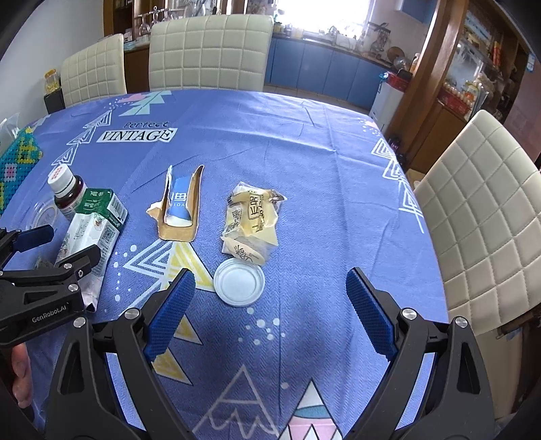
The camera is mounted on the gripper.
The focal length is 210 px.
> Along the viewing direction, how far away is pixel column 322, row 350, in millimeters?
139
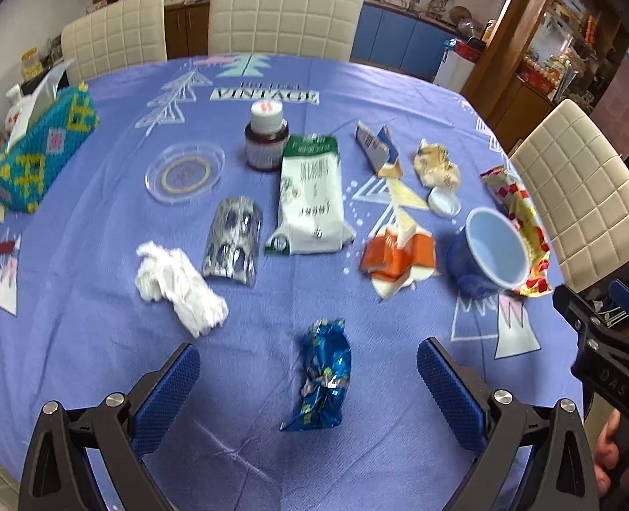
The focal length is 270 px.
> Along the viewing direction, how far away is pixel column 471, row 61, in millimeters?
1300
